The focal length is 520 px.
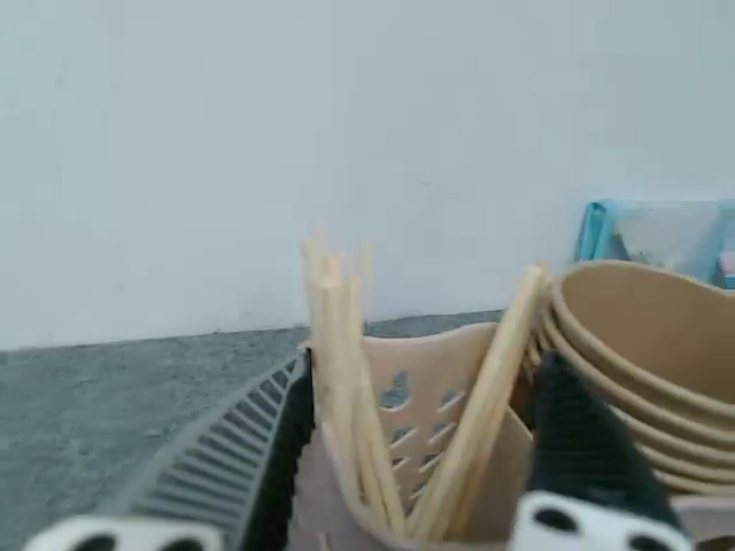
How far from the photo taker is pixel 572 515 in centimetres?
6.9

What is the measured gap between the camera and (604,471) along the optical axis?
0.269 feet

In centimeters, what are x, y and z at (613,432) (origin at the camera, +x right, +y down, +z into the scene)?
(4.5, 2.9, 9.3)

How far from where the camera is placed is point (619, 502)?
0.243 feet

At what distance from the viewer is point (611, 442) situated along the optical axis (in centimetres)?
9.0

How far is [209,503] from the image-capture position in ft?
0.25

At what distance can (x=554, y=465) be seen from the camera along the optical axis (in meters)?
0.09

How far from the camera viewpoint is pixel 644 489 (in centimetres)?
7.7

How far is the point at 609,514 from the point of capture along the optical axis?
7.0cm

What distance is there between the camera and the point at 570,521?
0.07 metres
